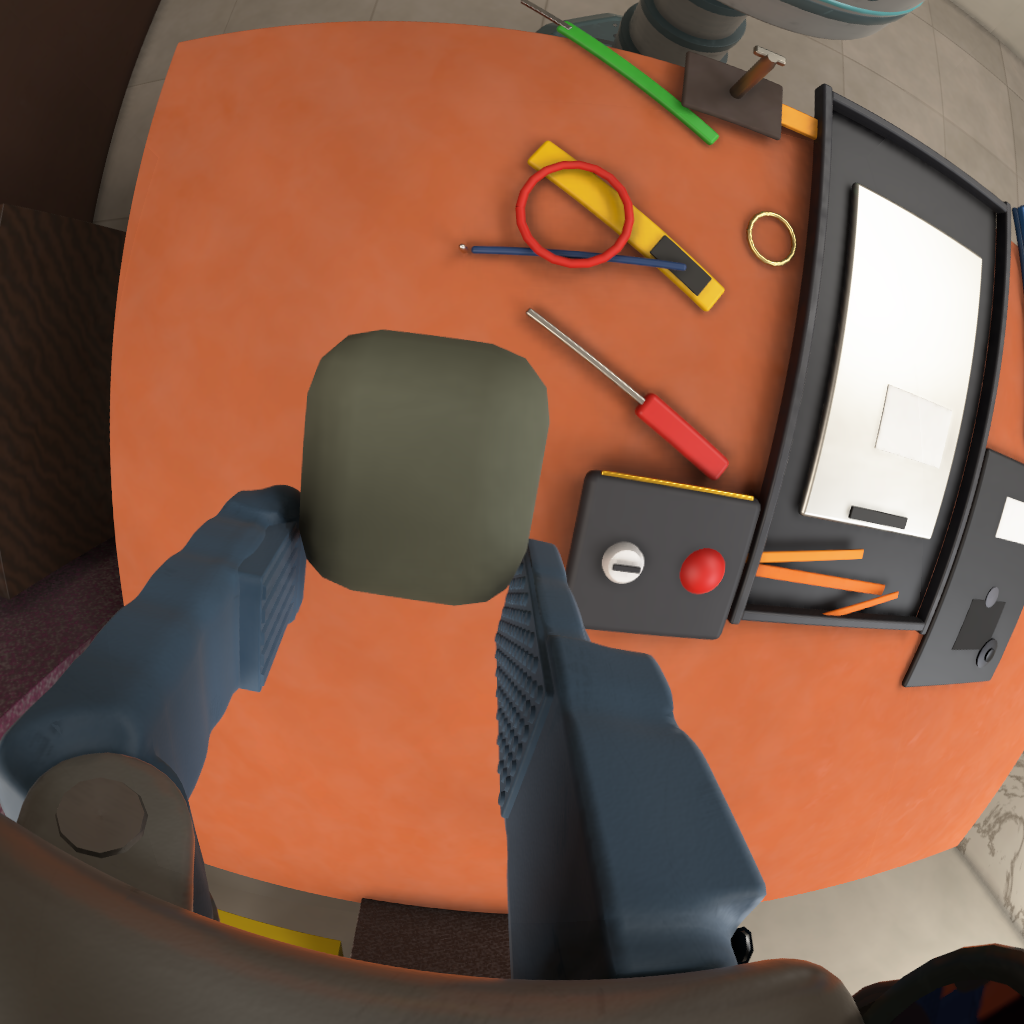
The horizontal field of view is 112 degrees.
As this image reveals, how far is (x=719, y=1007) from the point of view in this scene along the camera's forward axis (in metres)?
0.023

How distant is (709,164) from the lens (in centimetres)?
33.4

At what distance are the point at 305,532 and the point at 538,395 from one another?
0.183 ft

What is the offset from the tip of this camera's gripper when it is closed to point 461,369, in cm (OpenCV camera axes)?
(-0.8, -4.8, -4.9)

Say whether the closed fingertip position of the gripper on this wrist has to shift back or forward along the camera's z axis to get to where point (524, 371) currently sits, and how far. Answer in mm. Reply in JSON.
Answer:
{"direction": "back", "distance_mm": 45}

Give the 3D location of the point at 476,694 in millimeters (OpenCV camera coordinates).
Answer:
(-33, 168, 462)

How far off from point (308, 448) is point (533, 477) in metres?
0.046

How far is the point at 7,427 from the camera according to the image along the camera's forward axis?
519mm

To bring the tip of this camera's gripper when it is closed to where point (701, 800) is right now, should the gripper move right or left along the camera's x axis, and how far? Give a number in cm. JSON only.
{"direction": "right", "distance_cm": 2.5}

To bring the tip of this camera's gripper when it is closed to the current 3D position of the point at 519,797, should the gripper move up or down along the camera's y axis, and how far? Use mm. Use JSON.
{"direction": "down", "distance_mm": 27}

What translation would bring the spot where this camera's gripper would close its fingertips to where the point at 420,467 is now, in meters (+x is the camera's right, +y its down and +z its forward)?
(-0.015, -0.030, -0.047)

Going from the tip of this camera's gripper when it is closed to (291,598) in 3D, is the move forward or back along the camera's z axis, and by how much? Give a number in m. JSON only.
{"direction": "back", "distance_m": 0.023}

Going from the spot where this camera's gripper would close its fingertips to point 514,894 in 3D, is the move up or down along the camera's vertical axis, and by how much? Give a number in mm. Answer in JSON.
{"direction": "down", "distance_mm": 37}

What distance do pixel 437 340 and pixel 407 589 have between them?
0.168 ft

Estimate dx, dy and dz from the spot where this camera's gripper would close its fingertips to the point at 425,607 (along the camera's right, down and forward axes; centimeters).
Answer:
(-7.1, 6.0, 29.1)

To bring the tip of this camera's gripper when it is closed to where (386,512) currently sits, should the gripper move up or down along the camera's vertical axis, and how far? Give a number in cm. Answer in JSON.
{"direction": "up", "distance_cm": 2.1}

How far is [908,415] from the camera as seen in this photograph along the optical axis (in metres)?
0.383

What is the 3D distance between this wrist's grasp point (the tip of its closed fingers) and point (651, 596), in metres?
0.290

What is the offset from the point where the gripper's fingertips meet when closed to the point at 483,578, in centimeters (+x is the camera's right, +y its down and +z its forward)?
(-0.4, -0.8, -3.7)

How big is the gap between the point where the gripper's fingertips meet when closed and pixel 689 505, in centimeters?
27.9
